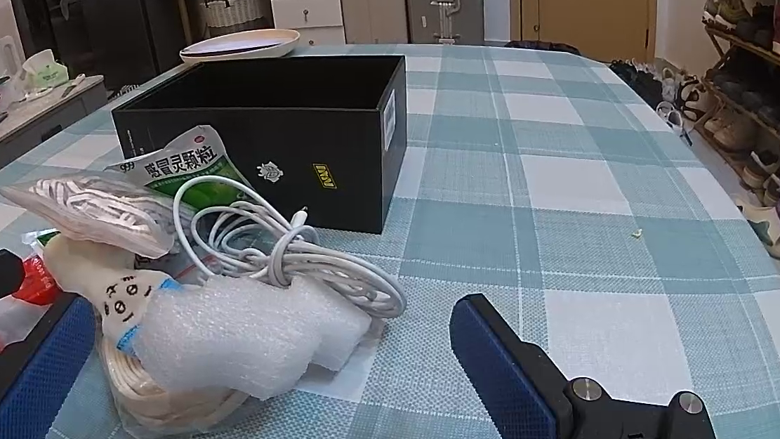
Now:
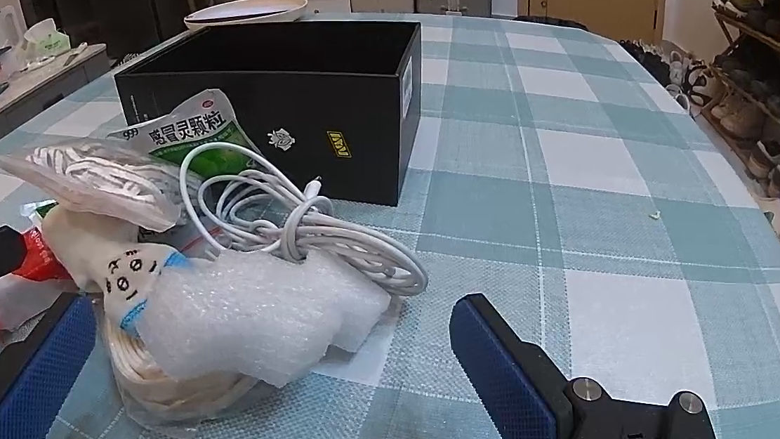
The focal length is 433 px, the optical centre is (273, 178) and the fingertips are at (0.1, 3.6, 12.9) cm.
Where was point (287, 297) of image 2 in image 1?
[270, 319]
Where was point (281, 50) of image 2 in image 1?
[269, 87]
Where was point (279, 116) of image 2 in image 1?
[268, 150]
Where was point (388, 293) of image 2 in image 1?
[370, 316]
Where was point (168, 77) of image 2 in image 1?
[162, 113]
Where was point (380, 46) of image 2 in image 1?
[362, 80]
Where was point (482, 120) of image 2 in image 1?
[468, 148]
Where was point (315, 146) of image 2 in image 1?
[302, 178]
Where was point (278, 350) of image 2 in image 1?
[260, 367]
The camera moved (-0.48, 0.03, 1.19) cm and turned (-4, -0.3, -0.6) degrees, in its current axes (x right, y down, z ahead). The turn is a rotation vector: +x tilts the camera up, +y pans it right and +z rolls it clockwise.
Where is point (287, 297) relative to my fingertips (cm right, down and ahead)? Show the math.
Match in image 1: (270, 319)
Lens distortion: small
With the camera's turn undone = (270, 319) rotated by (4, 0.3, 0.6) degrees = (271, 286)
Parallax in x = 271 - 287 = -16 px
Pixels from centre = 271 - 273 = -2 px
Depth = (focal length * move right - pixels from centre * move ahead) / parallax = (433 * (-0.48) - (-2) * 1.19) / (-16) = (-207.84 - (-2.38)) / (-16) = -205.46 / (-16) = 12.8 cm
Right of the camera: about 0.4 cm
Down from the camera: about 3.7 cm
From the fingertips = (right, down, depth) - fingertips = (0.4, 3.7, 12.8) - (0.1, 3.6, 12.9) = (0.3, 0.1, -0.1) cm
Is that point where the fingertips would close? yes
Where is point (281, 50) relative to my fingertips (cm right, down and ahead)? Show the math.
Match in image 1: (269, 87)
Lens distortion: small
With the camera's turn undone = (269, 87) rotated by (4, 0.3, 0.6) degrees = (272, 55)
Parallax in x = 272 - 281 = -9 px, too small to triangulate
Depth: about 33.0 cm
Right of the camera: about 0.6 cm
Down from the camera: about -10.1 cm
From the fingertips = (right, down, depth) - fingertips = (0.6, -10.1, 33.0) - (0.1, 3.6, 12.9) = (0.5, -13.7, 20.1) cm
Is that point where the fingertips would close? no
